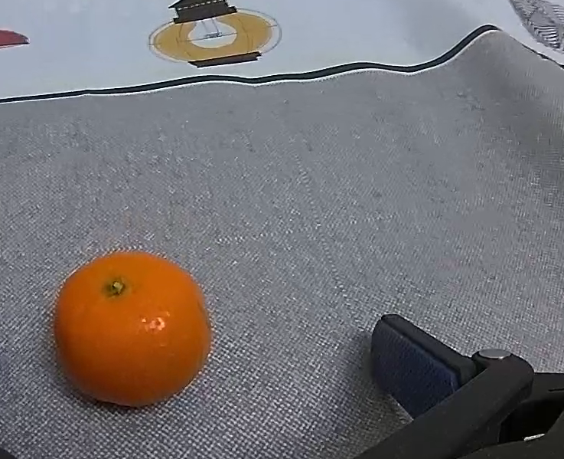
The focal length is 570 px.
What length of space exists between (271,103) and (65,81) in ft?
0.303

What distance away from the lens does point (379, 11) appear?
303 mm

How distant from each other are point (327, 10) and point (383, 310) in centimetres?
20.0

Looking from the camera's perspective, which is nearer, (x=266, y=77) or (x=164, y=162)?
(x=164, y=162)

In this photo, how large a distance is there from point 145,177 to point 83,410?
0.293 feet

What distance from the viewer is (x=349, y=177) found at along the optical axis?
0.203 metres

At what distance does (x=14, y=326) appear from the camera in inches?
5.63

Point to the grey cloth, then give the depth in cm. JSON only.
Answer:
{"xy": [344, 206], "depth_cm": 19.1}

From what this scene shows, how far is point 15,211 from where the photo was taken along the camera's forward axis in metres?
0.174

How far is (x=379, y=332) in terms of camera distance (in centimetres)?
13.7

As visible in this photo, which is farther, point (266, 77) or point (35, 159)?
point (266, 77)

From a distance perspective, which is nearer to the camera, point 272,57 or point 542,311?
point 542,311

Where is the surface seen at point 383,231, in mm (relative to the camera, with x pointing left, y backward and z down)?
(-33, -185, 1)

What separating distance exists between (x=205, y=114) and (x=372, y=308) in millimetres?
108

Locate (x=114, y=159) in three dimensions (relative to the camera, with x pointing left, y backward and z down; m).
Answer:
(0.060, -0.198, -0.025)

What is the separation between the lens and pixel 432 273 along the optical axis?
173 mm

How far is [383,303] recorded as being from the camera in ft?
0.535

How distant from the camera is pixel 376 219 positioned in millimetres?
189
